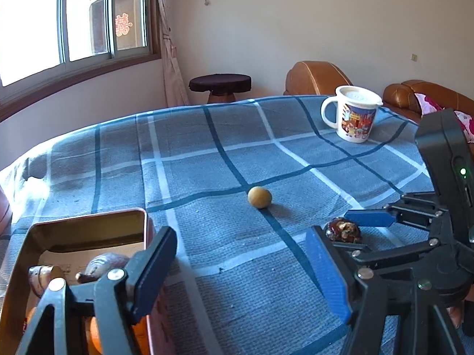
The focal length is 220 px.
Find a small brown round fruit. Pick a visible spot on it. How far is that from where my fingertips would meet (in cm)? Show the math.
Where the fingertips would meet: at (239, 229), depth ≈ 13.1 cm
Small brown round fruit: at (259, 196), depth ≈ 25.0 cm
Ahead = object depth - fingertip depth = 25.0 - 13.1 = 11.9 cm
Right of the fingertips ≈ 2.2 cm
Down from the fingertips ≈ -0.7 cm
Distance = √(ahead² + right² + down²) = √(11.9² + 2.2² + (-0.7)²) = 12.1 cm
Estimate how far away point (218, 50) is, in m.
2.205
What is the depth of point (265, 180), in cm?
30.6
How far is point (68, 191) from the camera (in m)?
0.271
